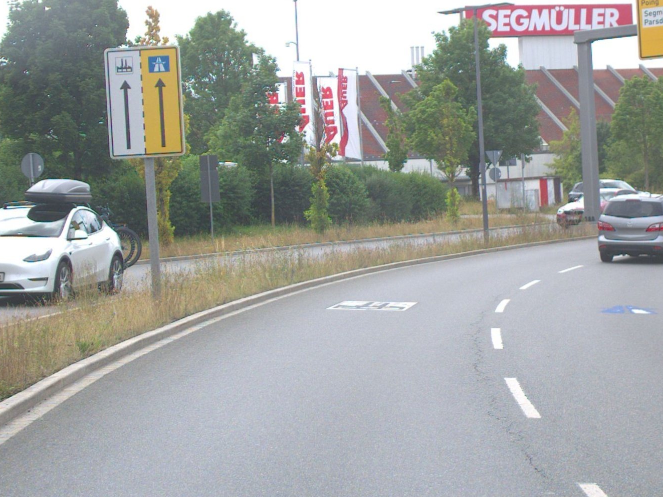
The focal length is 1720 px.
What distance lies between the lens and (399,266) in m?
36.8

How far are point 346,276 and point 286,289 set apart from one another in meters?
4.75

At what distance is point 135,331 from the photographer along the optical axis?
19695mm

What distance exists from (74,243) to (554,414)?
1635 cm

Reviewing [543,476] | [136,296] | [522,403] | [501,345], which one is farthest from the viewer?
[136,296]

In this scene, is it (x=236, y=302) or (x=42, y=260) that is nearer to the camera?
(x=236, y=302)

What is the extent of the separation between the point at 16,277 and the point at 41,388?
14.2 metres

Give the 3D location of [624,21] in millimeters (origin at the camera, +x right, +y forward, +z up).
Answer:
(9343, 54804, 7205)

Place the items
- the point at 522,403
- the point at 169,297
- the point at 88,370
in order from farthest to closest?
the point at 169,297, the point at 88,370, the point at 522,403

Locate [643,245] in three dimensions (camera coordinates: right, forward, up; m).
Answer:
(7.11, 39.11, 0.07)

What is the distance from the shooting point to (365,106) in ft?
257

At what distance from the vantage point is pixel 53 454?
34.4ft

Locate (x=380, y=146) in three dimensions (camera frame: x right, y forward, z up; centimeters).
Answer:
(227, 7880, 465)

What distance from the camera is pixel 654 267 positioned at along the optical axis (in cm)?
3731

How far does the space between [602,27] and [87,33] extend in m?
16.6

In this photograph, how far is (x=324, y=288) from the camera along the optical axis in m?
29.5

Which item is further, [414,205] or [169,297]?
[414,205]

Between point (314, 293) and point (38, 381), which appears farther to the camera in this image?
point (314, 293)

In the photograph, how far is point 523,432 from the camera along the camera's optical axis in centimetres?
1194

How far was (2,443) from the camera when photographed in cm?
1097

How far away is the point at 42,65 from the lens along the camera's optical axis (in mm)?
55819

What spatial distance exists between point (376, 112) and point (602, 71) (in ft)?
76.1

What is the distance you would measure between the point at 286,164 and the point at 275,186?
7.11 ft
